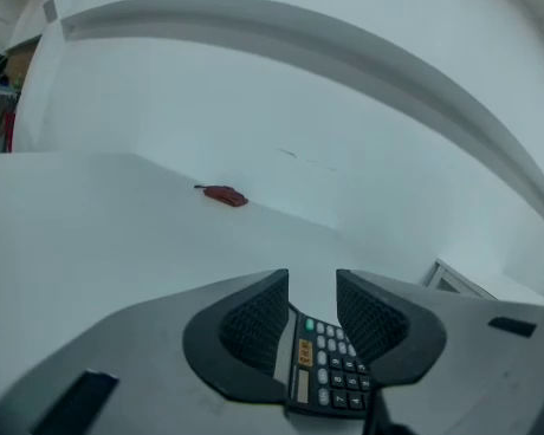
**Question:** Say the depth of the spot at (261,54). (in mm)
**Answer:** 501

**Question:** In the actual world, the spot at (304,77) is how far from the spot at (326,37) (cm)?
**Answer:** 17.3

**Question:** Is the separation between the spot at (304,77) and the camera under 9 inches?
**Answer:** No.

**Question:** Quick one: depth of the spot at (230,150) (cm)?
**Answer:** 64.5

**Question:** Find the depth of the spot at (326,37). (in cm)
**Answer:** 40.7

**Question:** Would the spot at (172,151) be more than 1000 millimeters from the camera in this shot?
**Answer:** No.

